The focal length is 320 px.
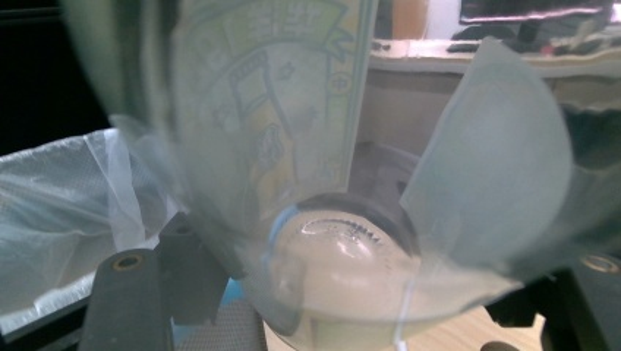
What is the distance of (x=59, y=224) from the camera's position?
0.290 m

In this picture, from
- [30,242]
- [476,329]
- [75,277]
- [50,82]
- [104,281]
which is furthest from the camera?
[50,82]

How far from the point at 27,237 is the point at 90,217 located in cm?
4.9

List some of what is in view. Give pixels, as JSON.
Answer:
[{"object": "green-and-yellow label", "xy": [270, 103]}]

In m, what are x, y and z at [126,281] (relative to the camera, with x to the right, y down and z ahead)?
(-0.035, 0.020, 0.060)

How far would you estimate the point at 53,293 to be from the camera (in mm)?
282

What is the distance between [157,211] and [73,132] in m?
1.074

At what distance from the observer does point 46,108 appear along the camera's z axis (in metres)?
1.049

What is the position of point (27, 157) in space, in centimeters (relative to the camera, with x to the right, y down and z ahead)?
(-24.2, -1.5, 27.1)

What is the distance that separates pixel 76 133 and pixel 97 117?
9.0 cm

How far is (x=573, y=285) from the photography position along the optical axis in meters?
0.061

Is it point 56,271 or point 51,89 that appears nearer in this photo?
point 56,271

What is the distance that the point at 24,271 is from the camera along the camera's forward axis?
0.862ft

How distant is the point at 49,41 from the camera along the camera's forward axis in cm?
101.3

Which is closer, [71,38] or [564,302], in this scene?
[564,302]

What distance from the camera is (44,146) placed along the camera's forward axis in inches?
11.00

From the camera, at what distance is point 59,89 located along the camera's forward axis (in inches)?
41.96

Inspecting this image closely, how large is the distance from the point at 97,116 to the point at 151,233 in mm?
1090
